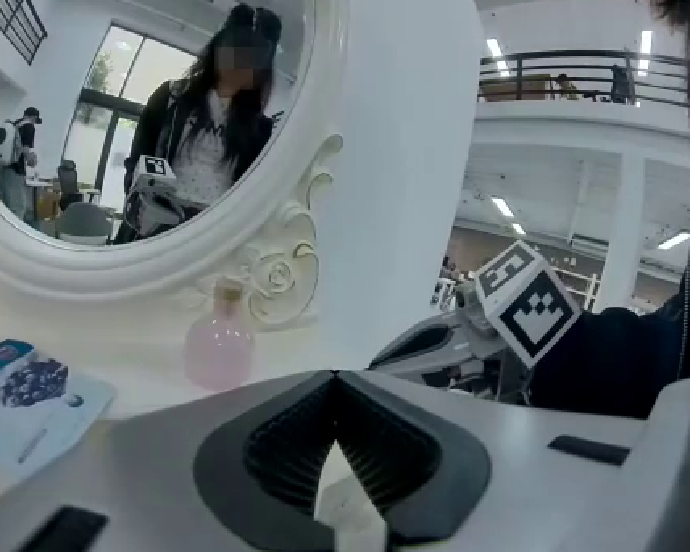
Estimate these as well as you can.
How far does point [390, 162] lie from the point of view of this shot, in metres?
0.462 metres
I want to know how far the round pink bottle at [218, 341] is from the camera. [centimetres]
22.8 centimetres
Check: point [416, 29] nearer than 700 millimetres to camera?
yes
